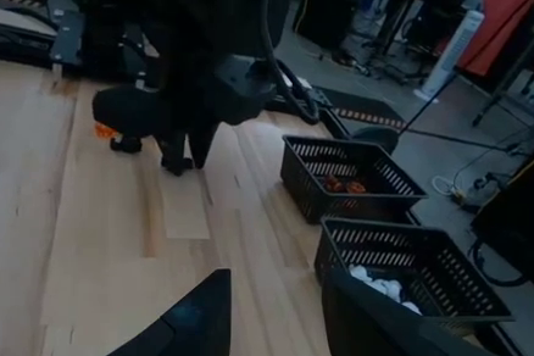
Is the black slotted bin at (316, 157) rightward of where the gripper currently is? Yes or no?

Yes

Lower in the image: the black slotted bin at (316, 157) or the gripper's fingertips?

The gripper's fingertips

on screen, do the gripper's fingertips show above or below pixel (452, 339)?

Above

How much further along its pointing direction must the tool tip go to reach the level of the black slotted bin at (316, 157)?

Around 0.401 meters

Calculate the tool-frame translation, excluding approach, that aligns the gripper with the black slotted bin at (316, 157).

0.088 meters right, 0.054 meters down

